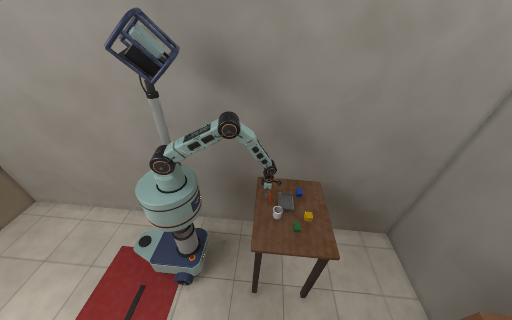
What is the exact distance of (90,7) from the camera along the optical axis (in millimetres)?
1010

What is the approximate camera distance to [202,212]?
2072mm

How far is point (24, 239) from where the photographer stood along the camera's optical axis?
1.832 metres

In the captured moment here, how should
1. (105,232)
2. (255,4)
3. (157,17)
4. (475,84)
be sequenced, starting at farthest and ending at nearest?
(105,232) → (475,84) → (157,17) → (255,4)

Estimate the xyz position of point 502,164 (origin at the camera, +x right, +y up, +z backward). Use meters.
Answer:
(1.436, -0.026, -1.118)

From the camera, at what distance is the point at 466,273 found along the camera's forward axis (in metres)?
1.258

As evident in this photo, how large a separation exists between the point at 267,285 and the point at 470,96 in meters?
1.924

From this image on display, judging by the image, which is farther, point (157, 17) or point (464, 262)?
point (464, 262)

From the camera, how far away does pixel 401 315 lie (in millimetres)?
1509

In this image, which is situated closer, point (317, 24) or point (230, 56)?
point (317, 24)

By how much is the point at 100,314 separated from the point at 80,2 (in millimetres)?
2021

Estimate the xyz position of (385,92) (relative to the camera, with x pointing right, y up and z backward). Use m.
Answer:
(0.785, 0.409, -1.164)

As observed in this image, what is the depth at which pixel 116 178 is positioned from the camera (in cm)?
183.3

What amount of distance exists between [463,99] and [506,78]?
0.193 metres

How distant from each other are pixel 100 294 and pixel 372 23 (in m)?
2.577

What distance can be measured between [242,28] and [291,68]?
339mm

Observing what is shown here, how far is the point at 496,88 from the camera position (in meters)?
1.105

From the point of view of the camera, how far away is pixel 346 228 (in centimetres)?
205.7

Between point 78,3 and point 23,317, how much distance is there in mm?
2138

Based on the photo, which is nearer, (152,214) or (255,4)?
(255,4)

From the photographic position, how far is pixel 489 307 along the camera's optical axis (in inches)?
44.22

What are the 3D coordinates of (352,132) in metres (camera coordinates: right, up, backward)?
(0.677, 0.193, -1.347)

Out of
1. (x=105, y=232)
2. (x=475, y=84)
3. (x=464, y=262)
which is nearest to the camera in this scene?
(x=475, y=84)
